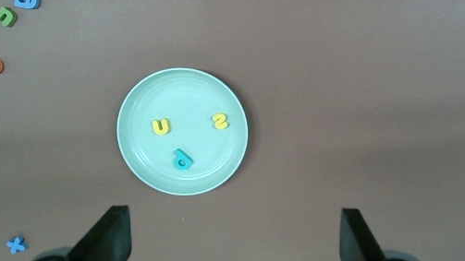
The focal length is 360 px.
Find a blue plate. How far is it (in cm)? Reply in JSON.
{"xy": [205, 124], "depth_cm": 55.8}
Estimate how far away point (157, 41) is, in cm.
54.9
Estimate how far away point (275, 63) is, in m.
0.55
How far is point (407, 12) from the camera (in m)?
0.54
